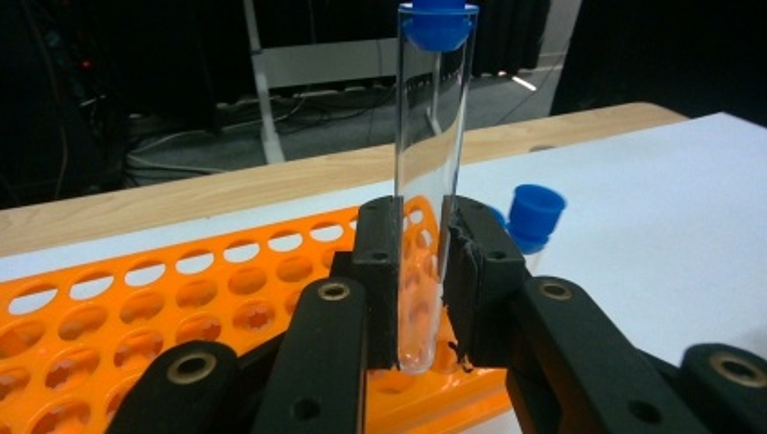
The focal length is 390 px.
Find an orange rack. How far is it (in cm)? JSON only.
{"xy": [94, 315], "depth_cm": 16.9}
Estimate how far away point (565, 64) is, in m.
1.354
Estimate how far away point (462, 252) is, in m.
0.081
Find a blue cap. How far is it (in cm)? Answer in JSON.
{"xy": [539, 203], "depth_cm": 12.3}
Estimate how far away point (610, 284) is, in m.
0.254
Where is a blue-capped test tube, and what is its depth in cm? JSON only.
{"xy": [438, 22], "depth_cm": 5.9}
